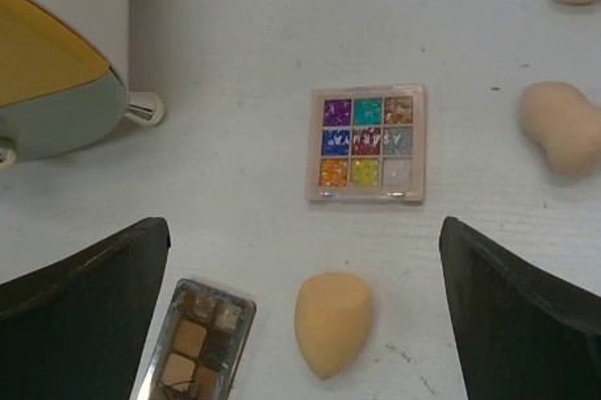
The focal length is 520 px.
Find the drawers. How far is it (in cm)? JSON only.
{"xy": [3, 48], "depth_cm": 23.4}
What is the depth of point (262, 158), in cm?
33.6
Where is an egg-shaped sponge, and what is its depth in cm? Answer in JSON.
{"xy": [333, 321], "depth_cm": 26.1}
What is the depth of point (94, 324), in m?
0.103
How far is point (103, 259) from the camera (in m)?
0.108
